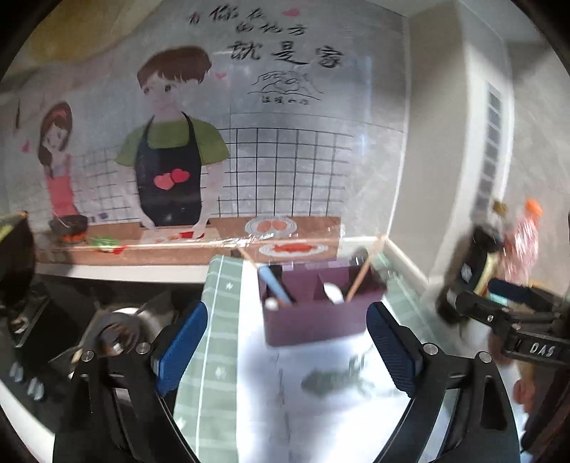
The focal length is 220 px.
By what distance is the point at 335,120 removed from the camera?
0.40 meters

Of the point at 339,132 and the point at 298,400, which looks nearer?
the point at 298,400

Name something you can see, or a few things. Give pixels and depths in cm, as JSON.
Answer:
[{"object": "stove burner", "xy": [118, 331], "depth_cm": 25.9}, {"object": "blue-handled utensil", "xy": [274, 287], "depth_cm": 31.5}, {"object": "white spoon", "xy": [333, 292], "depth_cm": 31.0}, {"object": "purple utensil box", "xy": [317, 317], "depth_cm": 30.0}, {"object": "cartoon wall sticker", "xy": [171, 142], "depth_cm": 37.7}]

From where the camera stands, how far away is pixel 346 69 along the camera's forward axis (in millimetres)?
347

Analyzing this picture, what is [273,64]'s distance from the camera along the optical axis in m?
0.33

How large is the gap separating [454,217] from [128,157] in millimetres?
687

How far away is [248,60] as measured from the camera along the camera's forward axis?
12.56 inches

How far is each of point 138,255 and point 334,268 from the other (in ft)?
1.55

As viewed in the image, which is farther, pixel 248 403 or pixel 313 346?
pixel 313 346

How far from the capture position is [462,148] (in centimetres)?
26.9

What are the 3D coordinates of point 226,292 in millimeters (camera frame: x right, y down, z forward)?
(-118, 103, 416)

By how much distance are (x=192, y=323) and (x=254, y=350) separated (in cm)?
26.5

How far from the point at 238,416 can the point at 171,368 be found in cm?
23.2

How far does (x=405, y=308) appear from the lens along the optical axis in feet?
1.27

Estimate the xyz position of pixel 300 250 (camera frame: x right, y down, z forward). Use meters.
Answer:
(0.033, 0.022, 0.526)

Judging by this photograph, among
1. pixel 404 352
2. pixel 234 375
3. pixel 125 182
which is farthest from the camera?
pixel 125 182

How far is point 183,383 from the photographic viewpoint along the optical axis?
0.758ft

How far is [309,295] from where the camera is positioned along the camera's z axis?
0.36m
